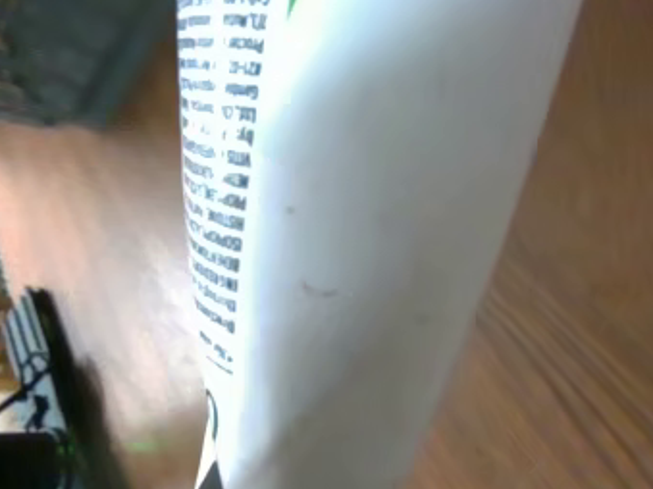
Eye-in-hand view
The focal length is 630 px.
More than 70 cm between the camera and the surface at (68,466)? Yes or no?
No.
